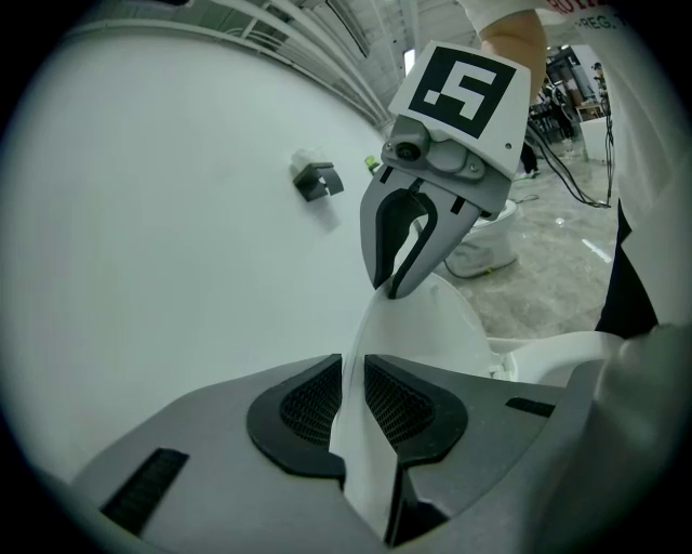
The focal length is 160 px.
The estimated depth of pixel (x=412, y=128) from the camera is 9 centimetres.
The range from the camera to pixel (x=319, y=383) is 7 centimetres.
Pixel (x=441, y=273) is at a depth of 136 centimetres.
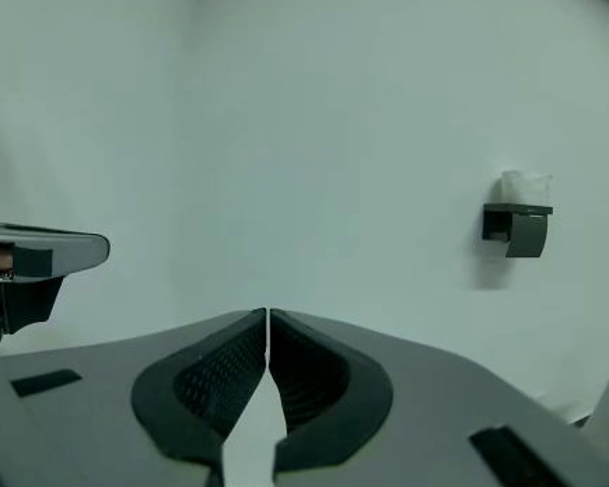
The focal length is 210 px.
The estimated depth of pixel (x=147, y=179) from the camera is 56 centimetres.
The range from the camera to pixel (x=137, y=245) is 56 centimetres.
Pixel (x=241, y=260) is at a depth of 67 centimetres.
